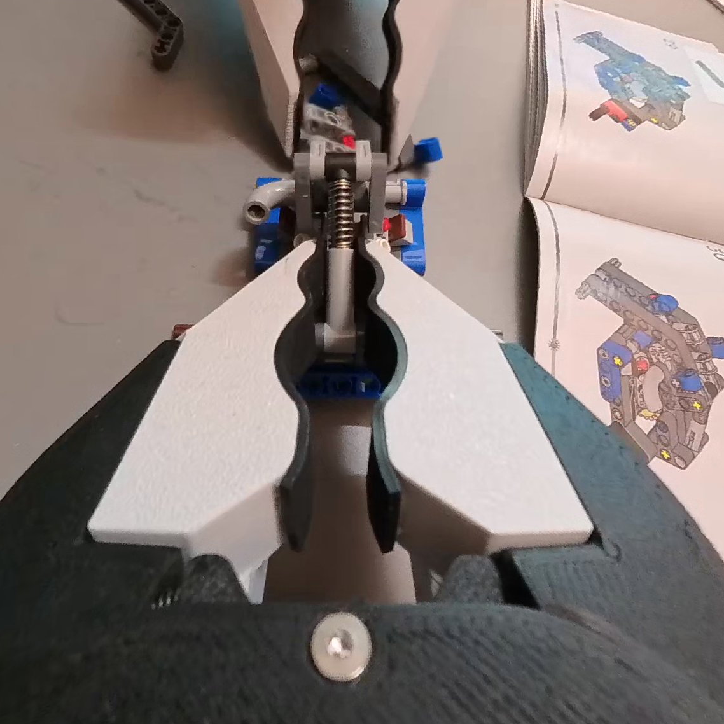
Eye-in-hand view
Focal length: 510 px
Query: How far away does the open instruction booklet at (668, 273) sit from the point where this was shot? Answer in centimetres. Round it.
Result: 19 cm.
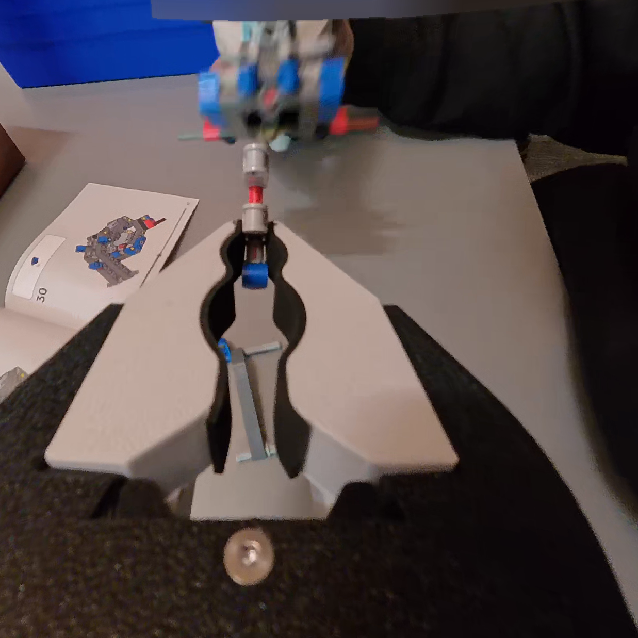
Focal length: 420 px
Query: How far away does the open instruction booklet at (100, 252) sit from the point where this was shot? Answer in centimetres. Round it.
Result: 28 cm.
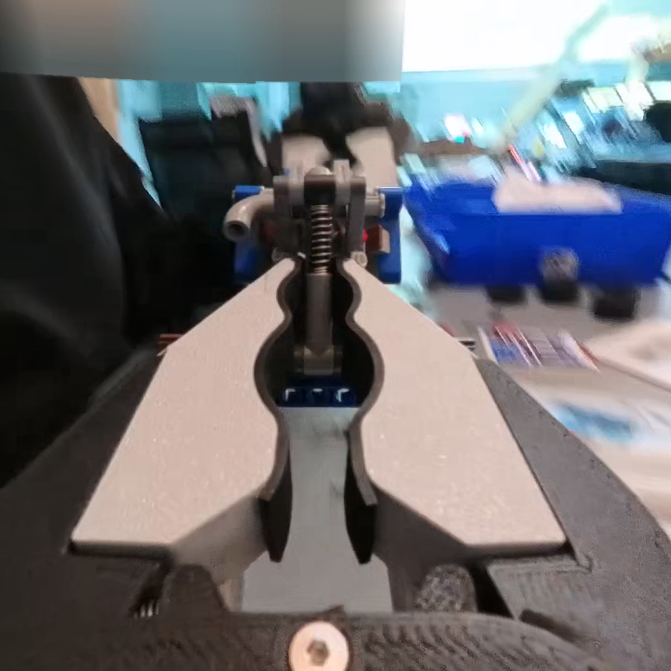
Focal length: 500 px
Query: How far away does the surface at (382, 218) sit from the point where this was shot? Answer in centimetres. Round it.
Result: 17 cm.
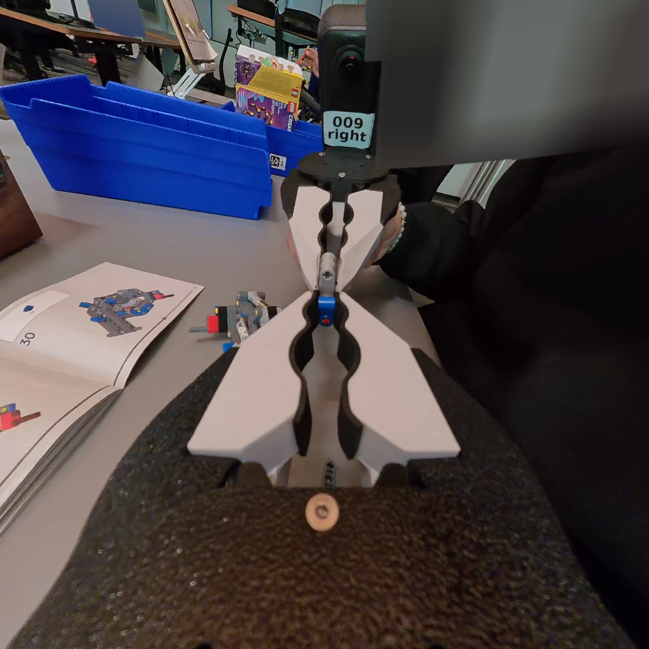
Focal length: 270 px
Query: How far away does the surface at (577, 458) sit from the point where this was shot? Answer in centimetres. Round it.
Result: 15 cm.
